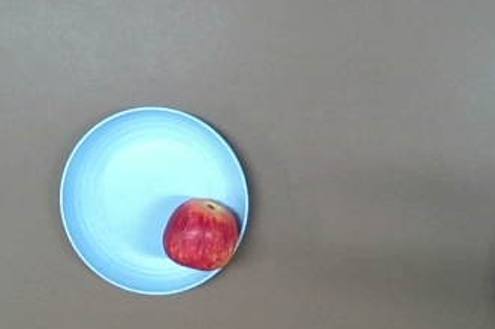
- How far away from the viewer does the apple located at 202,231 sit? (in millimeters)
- The distance between the lens and the apple located at 202,231 is 563 mm.
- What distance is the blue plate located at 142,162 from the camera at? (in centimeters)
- The blue plate located at 142,162 appears at a camera distance of 61.8 cm.
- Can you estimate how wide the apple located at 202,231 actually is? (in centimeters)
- A gripper closing on the apple located at 202,231 needs an opening of about 7.0 cm.
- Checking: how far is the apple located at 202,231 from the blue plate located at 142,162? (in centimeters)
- The distance separating the apple located at 202,231 and the blue plate located at 142,162 is roughly 11.0 cm.
